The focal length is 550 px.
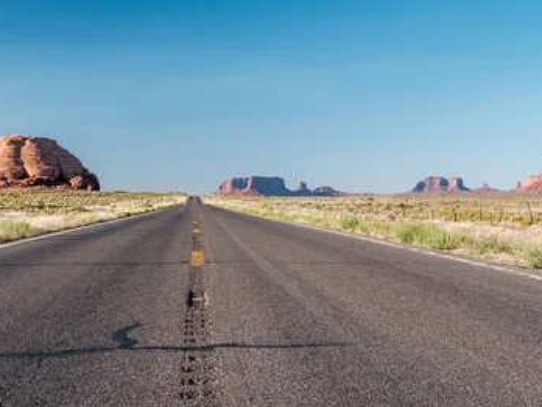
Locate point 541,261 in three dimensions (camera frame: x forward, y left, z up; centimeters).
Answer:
(1038, -467, -99)

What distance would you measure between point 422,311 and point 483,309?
2.23 ft

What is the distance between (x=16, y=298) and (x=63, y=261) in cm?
399

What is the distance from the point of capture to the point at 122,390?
132 inches

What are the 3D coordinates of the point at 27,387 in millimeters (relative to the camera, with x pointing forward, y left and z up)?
(3270, 1502, -1137)

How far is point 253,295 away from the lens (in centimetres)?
688

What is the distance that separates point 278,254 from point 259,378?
8.09 metres

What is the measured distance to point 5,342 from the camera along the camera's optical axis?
14.0 feet

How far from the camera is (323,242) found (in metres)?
15.4

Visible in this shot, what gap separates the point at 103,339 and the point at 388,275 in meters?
5.39

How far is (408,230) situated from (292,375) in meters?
13.5

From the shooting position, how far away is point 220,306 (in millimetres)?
6212

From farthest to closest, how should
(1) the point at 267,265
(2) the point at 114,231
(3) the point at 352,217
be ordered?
(3) the point at 352,217, (2) the point at 114,231, (1) the point at 267,265

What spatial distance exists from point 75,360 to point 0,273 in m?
5.14

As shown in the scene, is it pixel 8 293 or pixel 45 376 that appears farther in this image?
pixel 8 293

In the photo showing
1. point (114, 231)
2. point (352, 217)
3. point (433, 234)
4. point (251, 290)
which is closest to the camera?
point (251, 290)

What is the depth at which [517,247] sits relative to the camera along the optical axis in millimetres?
12569

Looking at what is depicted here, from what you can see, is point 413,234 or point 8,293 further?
point 413,234

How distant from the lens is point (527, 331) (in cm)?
528

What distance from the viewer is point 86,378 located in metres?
3.53

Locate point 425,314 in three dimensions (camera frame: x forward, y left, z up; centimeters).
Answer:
(595, -156, -113)

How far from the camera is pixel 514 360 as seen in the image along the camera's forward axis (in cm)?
432

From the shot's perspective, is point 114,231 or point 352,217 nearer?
point 114,231
